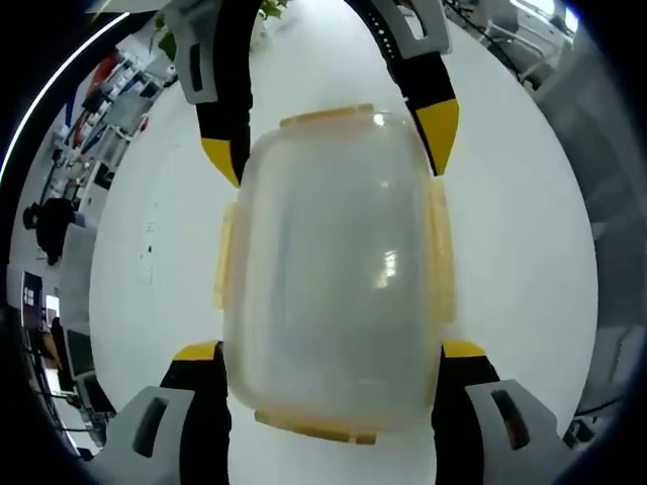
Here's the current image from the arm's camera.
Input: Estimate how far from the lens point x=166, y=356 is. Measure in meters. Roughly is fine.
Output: About 0.19 m.
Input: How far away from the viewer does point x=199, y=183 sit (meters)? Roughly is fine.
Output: It's roughly 0.24 m from the lens.
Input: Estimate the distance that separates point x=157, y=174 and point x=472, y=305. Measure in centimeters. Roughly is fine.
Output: My estimate is 51 cm.
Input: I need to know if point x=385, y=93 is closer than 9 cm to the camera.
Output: No.
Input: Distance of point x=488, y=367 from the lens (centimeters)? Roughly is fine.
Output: Depth: 6 cm.
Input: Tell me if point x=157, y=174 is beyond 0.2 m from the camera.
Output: Yes.
